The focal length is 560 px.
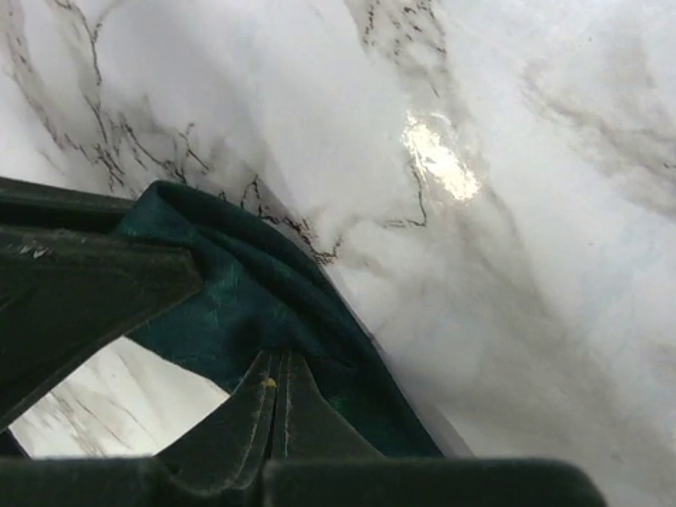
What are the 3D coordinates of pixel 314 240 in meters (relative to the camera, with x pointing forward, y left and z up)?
(0.146, 0.006, 0.003)

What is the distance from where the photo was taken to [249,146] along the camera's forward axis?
5.78 inches

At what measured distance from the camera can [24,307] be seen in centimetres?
10.8

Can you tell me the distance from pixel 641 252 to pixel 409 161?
0.050 meters

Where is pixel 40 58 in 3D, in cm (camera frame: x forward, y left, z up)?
(17.5, 9.5, 6.2)

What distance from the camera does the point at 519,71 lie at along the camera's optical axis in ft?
0.367

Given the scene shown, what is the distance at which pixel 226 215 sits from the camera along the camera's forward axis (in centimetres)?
13.7

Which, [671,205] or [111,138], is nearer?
[671,205]

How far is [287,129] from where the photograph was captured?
140 millimetres

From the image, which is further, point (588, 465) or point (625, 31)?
point (588, 465)

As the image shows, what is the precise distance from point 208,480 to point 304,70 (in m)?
0.098

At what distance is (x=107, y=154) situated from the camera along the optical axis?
0.173 m

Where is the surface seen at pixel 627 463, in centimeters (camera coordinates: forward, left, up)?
(12.5, -6.5, -4.7)

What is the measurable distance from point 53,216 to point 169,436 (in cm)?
12.0

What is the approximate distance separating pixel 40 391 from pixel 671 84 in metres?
0.140

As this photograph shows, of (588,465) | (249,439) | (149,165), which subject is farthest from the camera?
(149,165)

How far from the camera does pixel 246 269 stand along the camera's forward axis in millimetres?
134

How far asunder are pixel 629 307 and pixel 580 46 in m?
0.052

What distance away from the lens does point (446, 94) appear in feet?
0.392

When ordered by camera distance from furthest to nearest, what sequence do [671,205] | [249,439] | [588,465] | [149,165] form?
1. [149,165]
2. [588,465]
3. [671,205]
4. [249,439]

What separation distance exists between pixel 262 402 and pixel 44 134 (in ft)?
0.450

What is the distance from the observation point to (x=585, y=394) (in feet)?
0.409

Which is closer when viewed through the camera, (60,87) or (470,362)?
(470,362)
